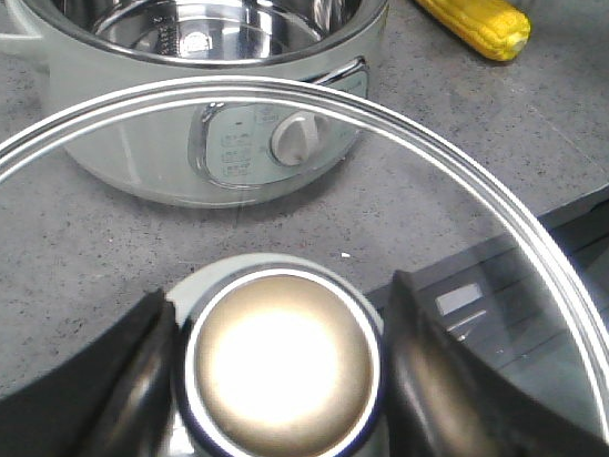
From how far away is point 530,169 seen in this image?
1.485ft

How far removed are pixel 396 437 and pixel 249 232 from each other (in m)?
0.284

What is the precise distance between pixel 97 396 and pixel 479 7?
0.542 m

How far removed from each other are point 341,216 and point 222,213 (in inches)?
3.40

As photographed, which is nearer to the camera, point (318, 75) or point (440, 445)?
point (440, 445)

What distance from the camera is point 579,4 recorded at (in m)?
0.629

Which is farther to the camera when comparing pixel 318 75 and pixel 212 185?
pixel 212 185

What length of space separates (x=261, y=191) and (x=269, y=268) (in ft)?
0.787

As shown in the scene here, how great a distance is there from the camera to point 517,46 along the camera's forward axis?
20.27 inches

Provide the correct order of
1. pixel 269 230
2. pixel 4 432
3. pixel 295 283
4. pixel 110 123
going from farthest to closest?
1. pixel 269 230
2. pixel 110 123
3. pixel 295 283
4. pixel 4 432

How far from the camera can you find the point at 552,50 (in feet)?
1.852

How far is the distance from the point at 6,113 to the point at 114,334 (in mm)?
401

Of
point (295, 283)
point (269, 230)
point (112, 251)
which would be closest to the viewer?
point (295, 283)

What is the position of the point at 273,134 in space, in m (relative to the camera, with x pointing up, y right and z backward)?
(0.054, -0.018, -0.312)

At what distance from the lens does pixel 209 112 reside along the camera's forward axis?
11.50 inches

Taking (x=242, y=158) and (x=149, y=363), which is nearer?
(x=149, y=363)

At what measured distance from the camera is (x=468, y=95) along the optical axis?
0.504 meters

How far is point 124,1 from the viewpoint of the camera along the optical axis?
42.9cm

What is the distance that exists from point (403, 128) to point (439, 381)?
0.149m

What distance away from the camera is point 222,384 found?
103mm

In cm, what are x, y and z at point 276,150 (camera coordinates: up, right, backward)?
(4.6, -1.6, -32.0)

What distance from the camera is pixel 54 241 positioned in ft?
1.175

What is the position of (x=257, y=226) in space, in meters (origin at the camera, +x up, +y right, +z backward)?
(0.001, -0.033, -0.384)
